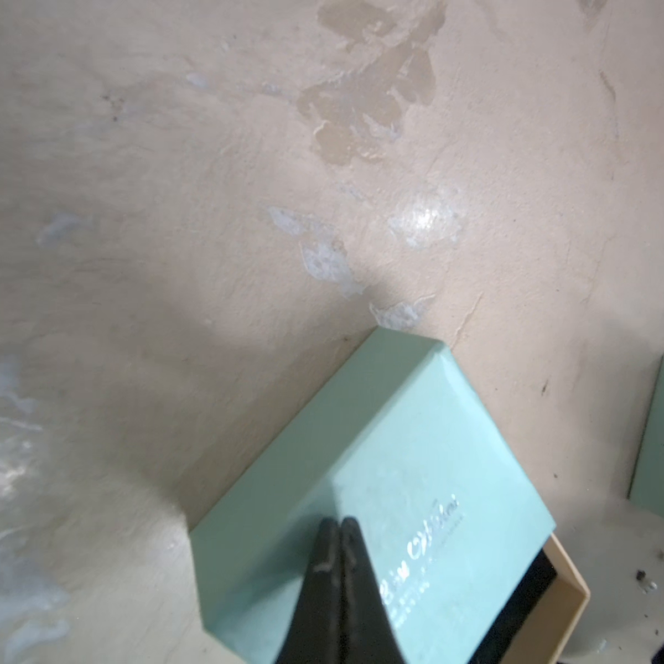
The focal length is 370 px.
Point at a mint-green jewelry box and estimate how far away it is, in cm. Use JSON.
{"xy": [393, 452], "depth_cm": 9.7}
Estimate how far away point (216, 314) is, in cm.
10.9
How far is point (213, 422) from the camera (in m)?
0.110
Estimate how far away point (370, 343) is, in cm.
12.7
